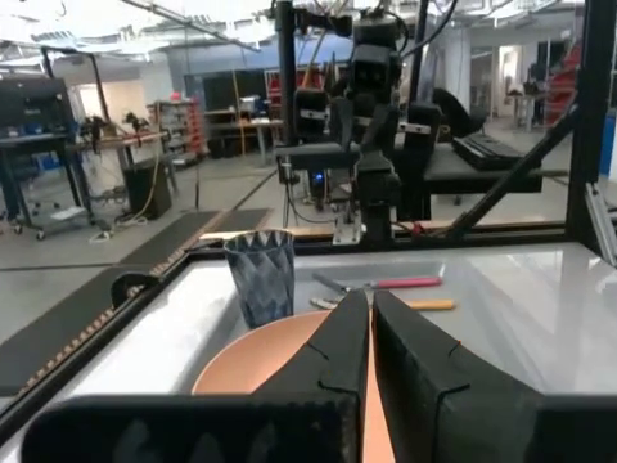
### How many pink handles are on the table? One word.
One

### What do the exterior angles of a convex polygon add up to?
Taking one at each vertex, they add up to 360 degrees.

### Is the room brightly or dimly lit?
The room is brightly lit, with overhead lights.

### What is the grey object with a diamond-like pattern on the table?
A cup

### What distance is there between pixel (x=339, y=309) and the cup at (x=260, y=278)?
Close to 50.2 centimeters.

